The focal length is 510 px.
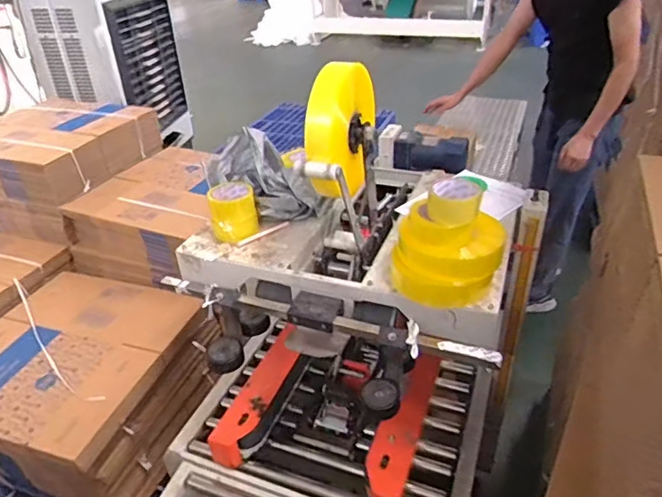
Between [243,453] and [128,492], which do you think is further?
[128,492]

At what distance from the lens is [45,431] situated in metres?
1.230

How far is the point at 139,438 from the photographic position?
1.414 metres

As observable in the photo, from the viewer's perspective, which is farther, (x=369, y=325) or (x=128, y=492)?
(x=128, y=492)

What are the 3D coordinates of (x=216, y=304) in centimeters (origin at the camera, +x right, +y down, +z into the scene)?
(-22.9, 11.2, 103.7)

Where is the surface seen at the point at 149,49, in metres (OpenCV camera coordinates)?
(-0.856, -0.941, 2.442)

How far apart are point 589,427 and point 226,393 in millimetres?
878

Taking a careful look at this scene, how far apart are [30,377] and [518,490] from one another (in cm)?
142.4

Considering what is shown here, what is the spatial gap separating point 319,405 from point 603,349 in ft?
2.372

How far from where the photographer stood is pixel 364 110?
3.356 ft

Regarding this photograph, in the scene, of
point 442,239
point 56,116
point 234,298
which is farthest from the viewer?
point 56,116

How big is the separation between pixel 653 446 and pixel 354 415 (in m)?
0.873

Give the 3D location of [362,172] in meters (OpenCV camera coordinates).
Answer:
(0.062, -0.150, 1.023)

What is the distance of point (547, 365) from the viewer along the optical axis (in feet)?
6.384

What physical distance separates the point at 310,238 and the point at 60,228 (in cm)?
108.7

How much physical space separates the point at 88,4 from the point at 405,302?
6.365 ft

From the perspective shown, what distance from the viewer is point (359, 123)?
978mm

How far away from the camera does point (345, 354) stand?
4.587 ft

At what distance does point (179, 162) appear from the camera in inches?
79.31

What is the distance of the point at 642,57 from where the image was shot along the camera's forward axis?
5.589 feet

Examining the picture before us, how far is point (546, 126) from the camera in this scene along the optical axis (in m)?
2.056

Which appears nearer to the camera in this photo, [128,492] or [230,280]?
[230,280]

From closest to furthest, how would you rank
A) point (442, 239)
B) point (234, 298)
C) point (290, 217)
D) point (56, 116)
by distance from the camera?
1. point (442, 239)
2. point (234, 298)
3. point (290, 217)
4. point (56, 116)
